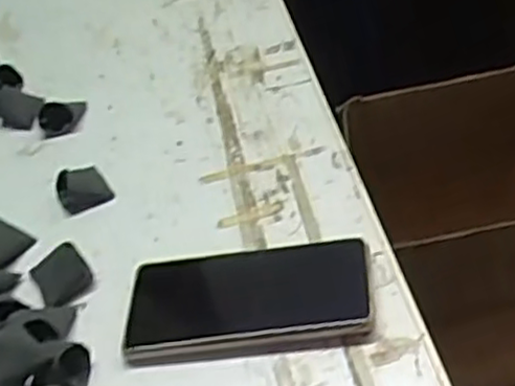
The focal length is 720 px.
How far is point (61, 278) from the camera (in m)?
0.51
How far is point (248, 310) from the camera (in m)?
0.47
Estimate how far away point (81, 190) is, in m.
0.57
